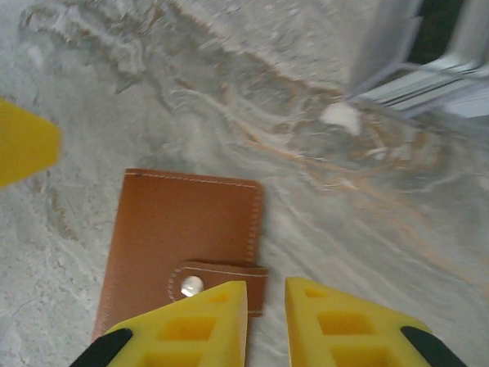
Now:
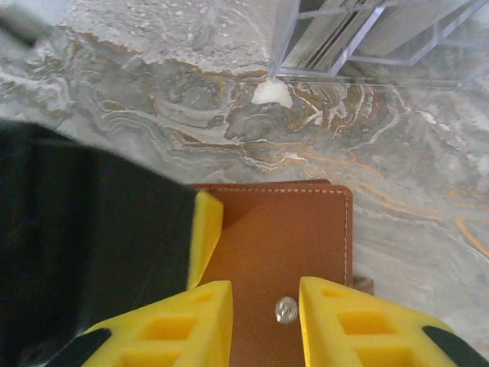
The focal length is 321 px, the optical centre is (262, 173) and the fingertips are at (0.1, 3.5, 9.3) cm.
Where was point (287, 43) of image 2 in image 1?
[377, 80]
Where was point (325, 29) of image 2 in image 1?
[419, 82]
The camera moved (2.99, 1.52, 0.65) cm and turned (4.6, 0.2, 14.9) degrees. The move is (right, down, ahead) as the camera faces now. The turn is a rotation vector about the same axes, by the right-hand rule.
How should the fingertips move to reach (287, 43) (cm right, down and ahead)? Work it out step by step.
Match in image 1: (377, 80)
Lens distortion: small
Without the rotation = (377, 80) rotated by (-4.6, -0.2, -14.9) degrees = (349, 82)
Shift in x = 349 - 287 = 62 px
Pixels from centre = 349 - 262 = 87 px
Depth = (focal length * move right - pixels from centre * move ahead) / shift = (321 * 2.99 - 87 * 0.65) / 62 = (959.79 - 56.55) / 62 = 903.24 / 62 = 14.6 cm
Right of the camera = (x - centre x) * depth / focal length = (287 - 262) * 14.6 / 321 = 1.1 cm
Down from the camera = (y - centre y) * depth / focal length = (43 - 173) * 14.6 / 321 = -5.9 cm
Offset = (right, down, depth) - fingertips = (1.1, -5.9, 14.6) - (0.1, 3.5, 9.3) = (1.0, -9.4, 5.3) cm
If I closed now, would that point be between the fingertips? no
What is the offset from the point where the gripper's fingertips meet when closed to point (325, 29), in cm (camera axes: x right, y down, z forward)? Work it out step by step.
Match in image 1: (419, 82)
Lens distortion: small
Without the rotation = (419, 82) rotated by (-4.6, -0.2, -14.9) degrees = (389, 73)
Shift in x = 389 - 325 = 64 px
Pixels from centre = 389 - 262 = 127 px
Depth = (focal length * move right - pixels from centre * move ahead) / shift = (321 * 2.99 - 127 * 0.65) / 64 = (959.79 - 82.55) / 64 = 877.24 / 64 = 13.7 cm
Right of the camera = (x - centre x) * depth / focal length = (325 - 262) * 13.7 / 321 = 2.7 cm
Down from the camera = (y - centre y) * depth / focal length = (29 - 173) * 13.7 / 321 = -6.1 cm
Offset = (right, down, depth) - fingertips = (2.7, -6.1, 13.7) - (0.1, 3.5, 9.3) = (2.6, -9.6, 4.4) cm
If I closed now, would that point be between the fingertips? no
